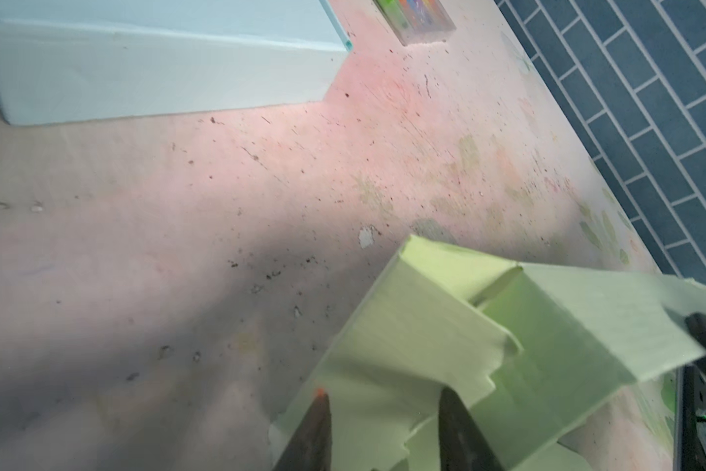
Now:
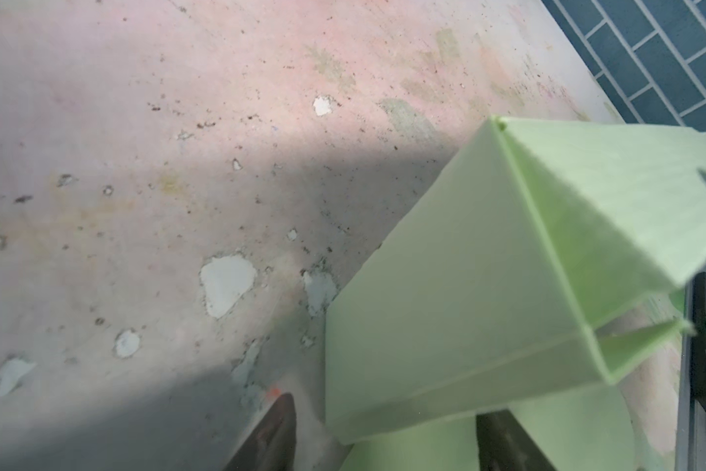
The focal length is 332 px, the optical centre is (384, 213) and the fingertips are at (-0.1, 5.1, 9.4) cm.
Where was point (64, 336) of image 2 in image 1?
out of view
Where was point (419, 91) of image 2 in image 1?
[445, 207]
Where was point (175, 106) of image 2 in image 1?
[249, 260]
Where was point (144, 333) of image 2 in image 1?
out of view
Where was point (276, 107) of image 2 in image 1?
[329, 246]
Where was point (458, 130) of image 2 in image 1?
[478, 243]
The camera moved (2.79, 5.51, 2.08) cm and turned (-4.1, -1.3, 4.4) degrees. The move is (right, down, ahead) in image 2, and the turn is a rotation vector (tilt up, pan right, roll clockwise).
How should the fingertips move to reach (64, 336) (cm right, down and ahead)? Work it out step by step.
Same point in image 1: out of view, so can't triangulate
Estimated depth ≈ 9.3 cm
Right of the camera ≈ -9.0 cm
Down from the camera ≈ 3.2 cm
From the fingertips = (right, down, depth) − fingertips = (-9.0, 3.2, 9.3) − (-0.1, 5.1, 9.4) = (-8.9, -1.9, -0.1) cm
Would the fingertips close on that exact spot? no
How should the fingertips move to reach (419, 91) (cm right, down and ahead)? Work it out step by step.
Same point in image 1: (445, 207)
Lens distortion: small, but non-square pixels can throw off triangulation
Estimated depth ≈ 24.0 cm
Right of the camera ≈ 2.6 cm
Down from the camera ≈ -8.2 cm
From the fingertips = (right, down, depth) − fingertips = (2.6, -8.2, 24.0) − (-0.1, 5.1, 9.4) = (2.7, -13.3, 14.6) cm
Would the fingertips close on that exact spot? no
